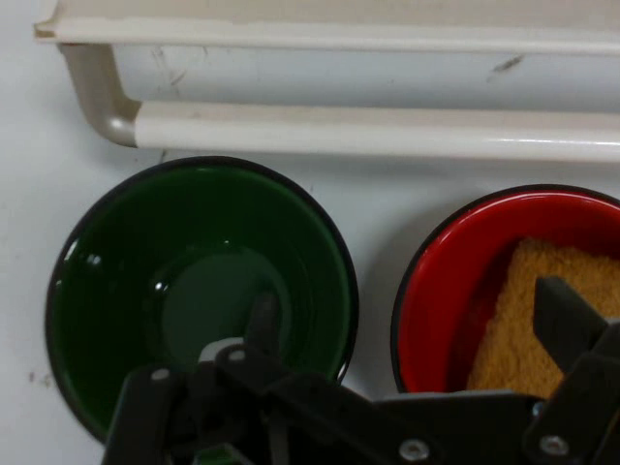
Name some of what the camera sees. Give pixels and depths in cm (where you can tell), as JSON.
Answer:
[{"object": "red bowl", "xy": [447, 300], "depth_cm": 33.8}, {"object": "brown bread slice", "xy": [528, 319]}, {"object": "door handle", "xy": [369, 131], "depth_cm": 24.8}, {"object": "green bowl", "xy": [194, 280], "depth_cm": 35.0}]

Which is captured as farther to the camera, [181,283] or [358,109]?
[181,283]

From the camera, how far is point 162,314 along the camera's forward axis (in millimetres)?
347

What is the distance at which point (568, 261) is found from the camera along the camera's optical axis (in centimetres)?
33.2

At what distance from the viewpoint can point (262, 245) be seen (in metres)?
0.341

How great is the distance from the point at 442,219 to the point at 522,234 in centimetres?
5.2

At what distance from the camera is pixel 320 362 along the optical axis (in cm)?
31.1

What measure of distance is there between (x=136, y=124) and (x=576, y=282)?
246 mm

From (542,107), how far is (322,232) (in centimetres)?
17.9

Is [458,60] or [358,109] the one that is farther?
[458,60]

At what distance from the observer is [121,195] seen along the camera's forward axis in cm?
30.5

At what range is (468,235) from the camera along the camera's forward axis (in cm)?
32.2

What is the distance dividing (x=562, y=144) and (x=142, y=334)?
241 millimetres

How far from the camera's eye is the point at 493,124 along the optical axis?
245 mm

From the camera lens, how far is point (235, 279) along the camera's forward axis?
350 millimetres

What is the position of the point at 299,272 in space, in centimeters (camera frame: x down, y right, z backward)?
(2.3, -0.6, -33.1)

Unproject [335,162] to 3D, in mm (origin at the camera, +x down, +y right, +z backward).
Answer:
(-45, 16, -378)
